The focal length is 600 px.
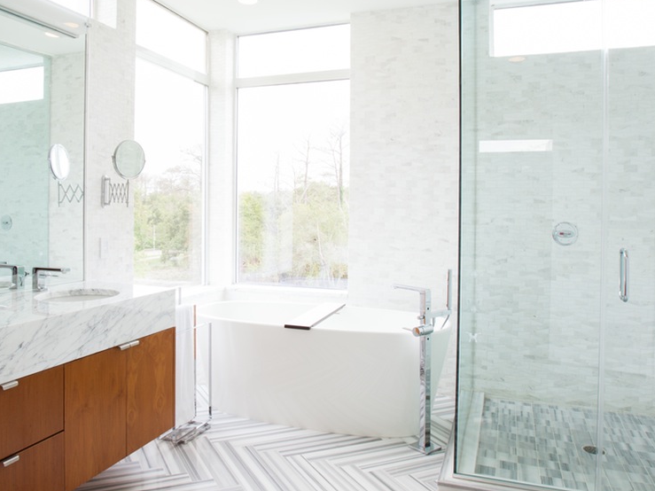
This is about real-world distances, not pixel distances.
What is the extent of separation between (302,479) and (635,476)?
1470 mm

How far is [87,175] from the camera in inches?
137

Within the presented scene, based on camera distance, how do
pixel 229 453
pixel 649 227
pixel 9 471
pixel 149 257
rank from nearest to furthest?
pixel 9 471 → pixel 649 227 → pixel 229 453 → pixel 149 257

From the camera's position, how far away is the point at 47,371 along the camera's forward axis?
7.29ft

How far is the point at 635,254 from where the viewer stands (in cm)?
271

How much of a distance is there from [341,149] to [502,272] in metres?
2.46

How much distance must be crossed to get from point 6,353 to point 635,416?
2.57 metres

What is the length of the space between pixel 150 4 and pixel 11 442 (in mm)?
3475

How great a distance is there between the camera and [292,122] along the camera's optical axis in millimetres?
5241

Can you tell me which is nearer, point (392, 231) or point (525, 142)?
point (525, 142)

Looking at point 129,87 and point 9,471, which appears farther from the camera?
point 129,87

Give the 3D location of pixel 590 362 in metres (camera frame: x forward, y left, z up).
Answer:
(2.80, -1.15, -0.51)

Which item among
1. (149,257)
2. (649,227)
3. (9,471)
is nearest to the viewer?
(9,471)

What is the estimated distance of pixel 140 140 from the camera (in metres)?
4.37

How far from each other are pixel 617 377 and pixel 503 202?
2.96 feet

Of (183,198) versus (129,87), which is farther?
(183,198)

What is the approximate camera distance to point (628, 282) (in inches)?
107

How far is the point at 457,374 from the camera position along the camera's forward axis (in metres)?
3.00

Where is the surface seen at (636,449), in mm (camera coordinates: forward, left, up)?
(2743, -1311, -868)

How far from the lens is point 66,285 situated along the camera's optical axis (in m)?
3.19

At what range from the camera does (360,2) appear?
456 cm

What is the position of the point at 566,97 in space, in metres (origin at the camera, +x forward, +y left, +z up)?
(2.79, -1.07, 0.68)

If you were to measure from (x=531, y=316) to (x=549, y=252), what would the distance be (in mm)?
313
